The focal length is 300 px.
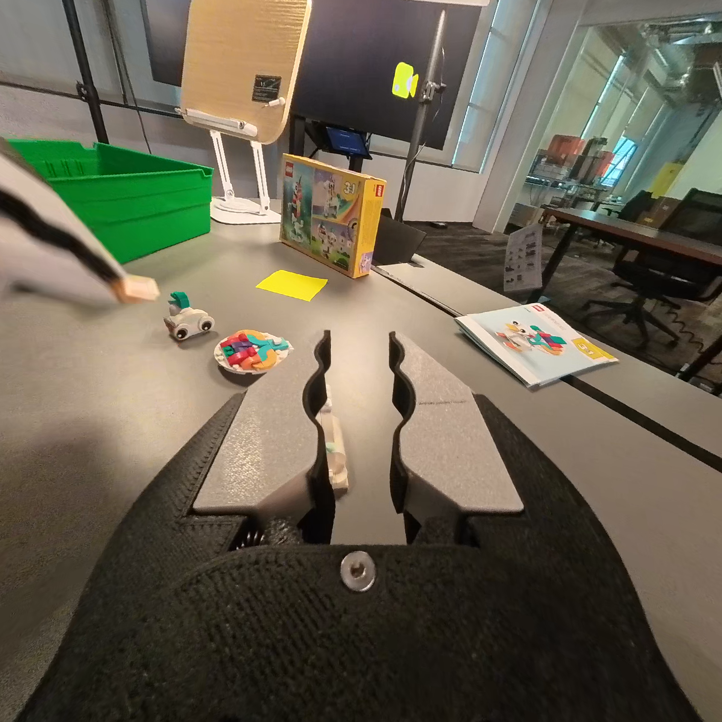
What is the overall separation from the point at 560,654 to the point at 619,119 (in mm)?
7449

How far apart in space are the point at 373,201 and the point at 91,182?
328mm

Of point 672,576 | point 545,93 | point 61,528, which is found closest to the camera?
point 61,528

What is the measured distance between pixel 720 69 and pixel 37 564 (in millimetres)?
7432

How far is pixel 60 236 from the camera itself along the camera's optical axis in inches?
6.50

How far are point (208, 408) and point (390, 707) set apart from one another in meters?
0.226

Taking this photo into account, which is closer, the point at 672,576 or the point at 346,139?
the point at 672,576

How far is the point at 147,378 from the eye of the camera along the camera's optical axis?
0.243 m

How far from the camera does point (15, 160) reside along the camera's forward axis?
0.164m

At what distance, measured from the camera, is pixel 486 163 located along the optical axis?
457.5 centimetres

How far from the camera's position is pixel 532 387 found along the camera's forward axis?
0.326 metres

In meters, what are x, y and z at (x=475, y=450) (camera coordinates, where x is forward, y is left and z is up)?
(0.076, -0.029, -0.022)

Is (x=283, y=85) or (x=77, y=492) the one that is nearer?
(x=77, y=492)

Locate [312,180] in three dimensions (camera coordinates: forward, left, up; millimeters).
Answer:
(474, 76, 282)

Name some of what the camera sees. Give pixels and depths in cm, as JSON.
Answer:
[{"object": "yellow paper sheet", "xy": [292, 284], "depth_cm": 43.4}, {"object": "small wheeled brick model", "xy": [189, 318], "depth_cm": 28.8}, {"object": "white brick assembly", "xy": [336, 449], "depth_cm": 20.1}, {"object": "booklet", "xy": [535, 343], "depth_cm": 38.5}, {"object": "green bin", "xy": [129, 195], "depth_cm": 36.8}, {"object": "toy box", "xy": [332, 213], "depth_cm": 46.9}]

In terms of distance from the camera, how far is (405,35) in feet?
5.109

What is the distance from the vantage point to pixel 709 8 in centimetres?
288.2

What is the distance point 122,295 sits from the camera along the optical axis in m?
0.175
